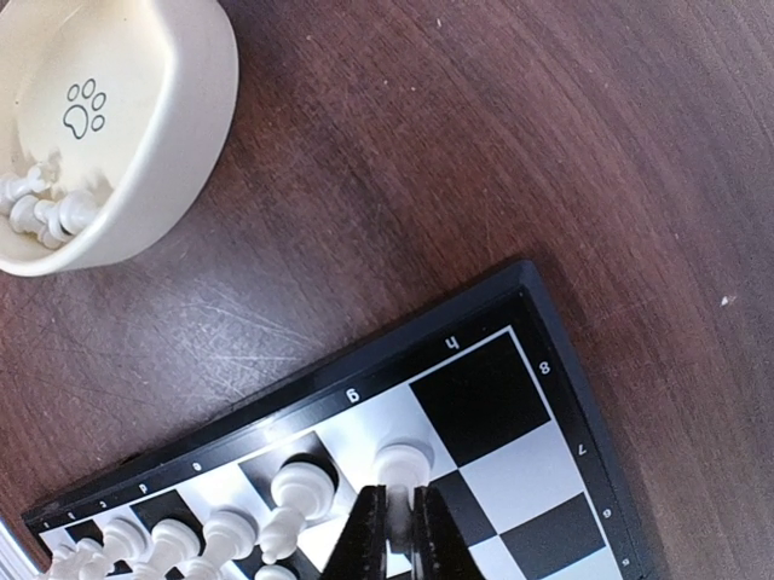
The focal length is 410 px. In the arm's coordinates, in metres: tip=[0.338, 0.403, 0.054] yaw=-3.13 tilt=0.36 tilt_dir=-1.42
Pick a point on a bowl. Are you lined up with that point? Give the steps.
Bowl: at (119, 87)
Spot straight below the gripper: (400, 506)
Error right in the picture: about -0.102 m
Error up in the picture: about 0.128 m
Picture right, in the arm's axes = (cos(yaw), sin(yaw)) = (cos(-3.13), sin(-3.13)) = (-1.000, -0.012)
Picture up, in the arm's axes = (-sin(yaw), cos(yaw)) = (0.012, -1.000)
Move = error right * picture right + error up * picture up = -0.102 * (-1.000, -0.012) + 0.128 * (0.012, -1.000) = (0.104, -0.127) m
Goal = tip + move = (0.338, 0.403) + (0.104, -0.127) = (0.442, 0.276) m
Distance to move = sqrt(0.104^2 + (-0.127)^2) = 0.164 m
Lined up (within 0.02 m)? 0.164 >= 0.02, so no
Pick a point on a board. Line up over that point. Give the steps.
Board: at (477, 381)
Spot straight below the gripper: (400, 506)
Error right in the picture: about 0.020 m
Error up in the picture: about 0.027 m
Picture right, in the arm's axes = (cos(yaw), sin(yaw)) = (cos(-3.13), sin(-3.13)) = (-1.000, -0.012)
Picture up, in the arm's axes = (-sin(yaw), cos(yaw)) = (0.012, -1.000)
Move = error right * picture right + error up * picture up = 0.020 * (-1.000, -0.012) + 0.027 * (0.012, -1.000) = (-0.020, -0.027) m
Goal = tip + move = (0.338, 0.403) + (-0.020, -0.027) = (0.318, 0.376) m
Distance to move = sqrt((-0.020)^2 + (-0.027)^2) = 0.034 m
Lined up to begin with (within 0.02 m)? 0.034 >= 0.02, so no
